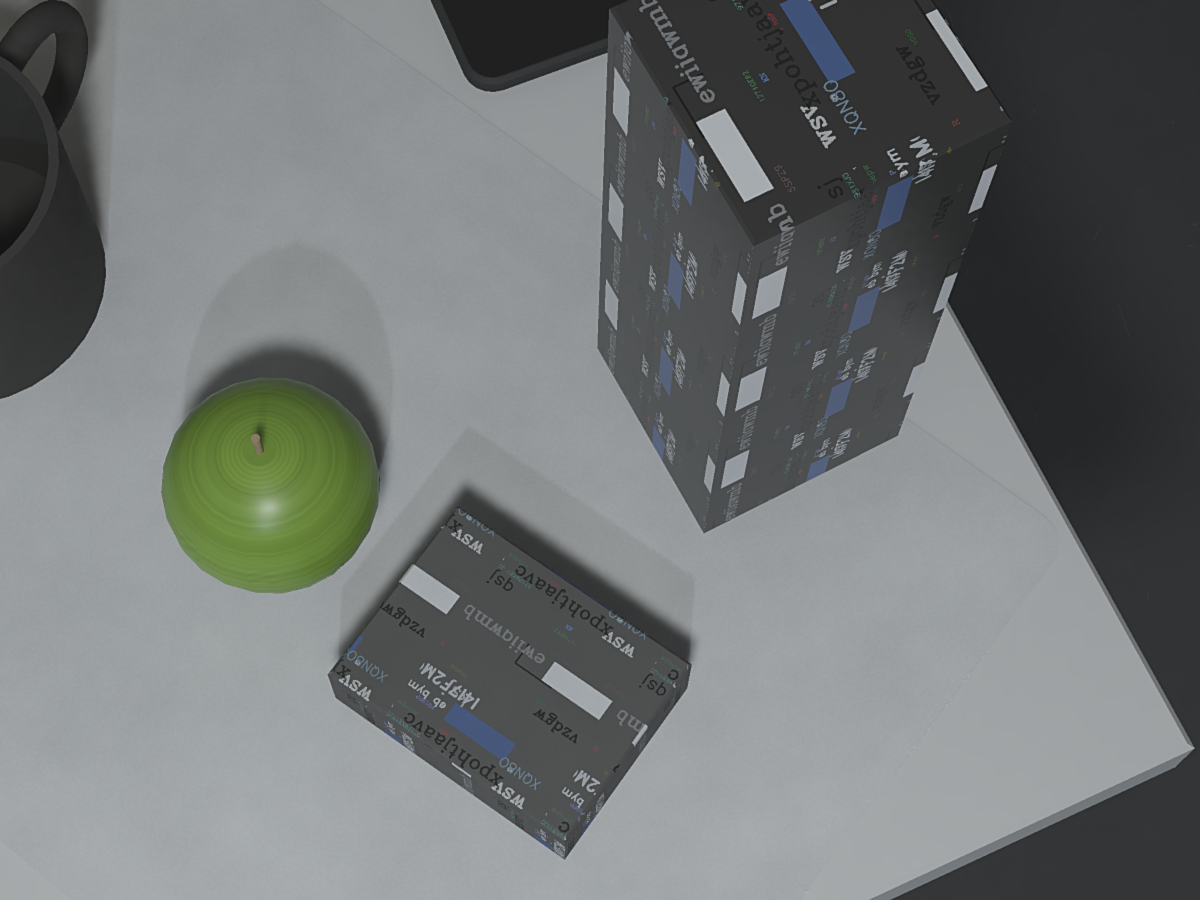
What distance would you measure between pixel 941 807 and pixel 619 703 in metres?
0.10

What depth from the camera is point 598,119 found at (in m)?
0.80

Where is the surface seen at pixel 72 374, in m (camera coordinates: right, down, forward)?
(-0.168, -0.024, 0.767)

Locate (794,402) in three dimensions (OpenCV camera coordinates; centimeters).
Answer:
(5.5, -1.3, 67.8)

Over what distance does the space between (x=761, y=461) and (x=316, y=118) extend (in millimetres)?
202

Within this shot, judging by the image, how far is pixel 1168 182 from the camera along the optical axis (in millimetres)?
1590

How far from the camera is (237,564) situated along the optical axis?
2.302 ft

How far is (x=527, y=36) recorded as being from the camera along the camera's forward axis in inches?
31.65

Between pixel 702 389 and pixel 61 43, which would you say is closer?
pixel 702 389

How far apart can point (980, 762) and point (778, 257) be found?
0.731 feet

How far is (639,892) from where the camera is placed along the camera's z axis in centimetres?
71.2

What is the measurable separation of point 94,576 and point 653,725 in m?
0.18

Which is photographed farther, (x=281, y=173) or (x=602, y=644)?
(x=281, y=173)

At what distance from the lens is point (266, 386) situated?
0.71 metres

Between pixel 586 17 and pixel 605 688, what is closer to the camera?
pixel 605 688

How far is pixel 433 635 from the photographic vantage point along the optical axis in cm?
70.9

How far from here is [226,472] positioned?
27.35 inches
